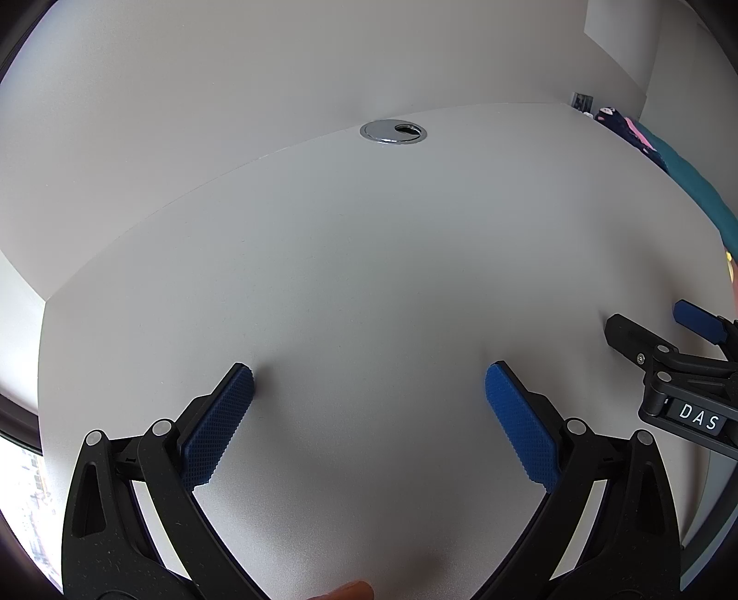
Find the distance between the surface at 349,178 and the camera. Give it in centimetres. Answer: about 19.3cm
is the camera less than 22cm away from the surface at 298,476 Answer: yes
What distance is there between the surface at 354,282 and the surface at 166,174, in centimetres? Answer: about 18.3cm
